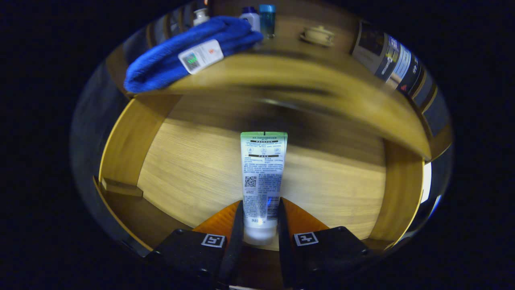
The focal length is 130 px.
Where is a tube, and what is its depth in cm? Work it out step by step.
Position in the image: (264, 177)
Edges: (243, 188), (280, 188)
Size in pixels = 280 - 243 = 37 px
Physical size ≈ 3.3 cm
Distance = focal length * physical size / size in pixels = 130 * 3.3 / 37 = 11.6 cm
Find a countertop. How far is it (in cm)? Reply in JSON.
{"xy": [305, 84], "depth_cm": 11.7}
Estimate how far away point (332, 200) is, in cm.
16.1
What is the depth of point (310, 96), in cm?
10.9
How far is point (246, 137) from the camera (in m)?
0.10
